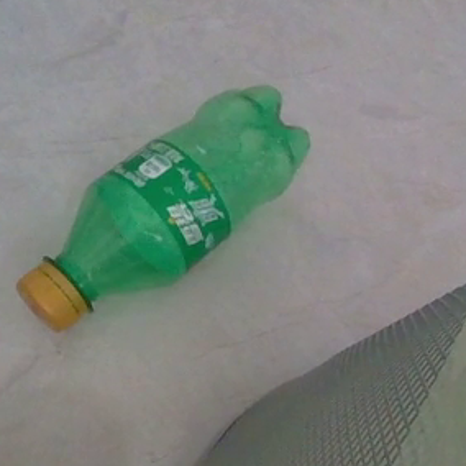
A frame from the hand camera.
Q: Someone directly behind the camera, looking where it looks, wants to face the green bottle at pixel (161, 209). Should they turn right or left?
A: left
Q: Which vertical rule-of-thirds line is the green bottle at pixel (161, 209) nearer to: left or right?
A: left
